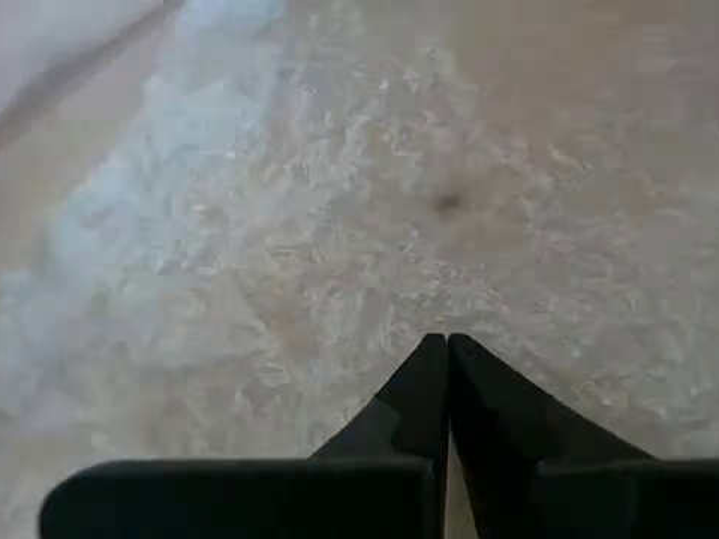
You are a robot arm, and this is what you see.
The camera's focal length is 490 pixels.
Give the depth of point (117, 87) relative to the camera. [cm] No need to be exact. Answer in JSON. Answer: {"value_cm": 18}
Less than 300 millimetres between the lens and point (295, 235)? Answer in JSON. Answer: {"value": true}
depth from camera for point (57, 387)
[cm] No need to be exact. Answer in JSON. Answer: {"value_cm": 14}
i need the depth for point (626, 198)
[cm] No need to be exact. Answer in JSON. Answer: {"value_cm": 12}
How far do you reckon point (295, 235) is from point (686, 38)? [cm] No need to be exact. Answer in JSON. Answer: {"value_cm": 12}
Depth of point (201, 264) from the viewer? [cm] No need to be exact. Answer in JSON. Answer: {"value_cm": 14}
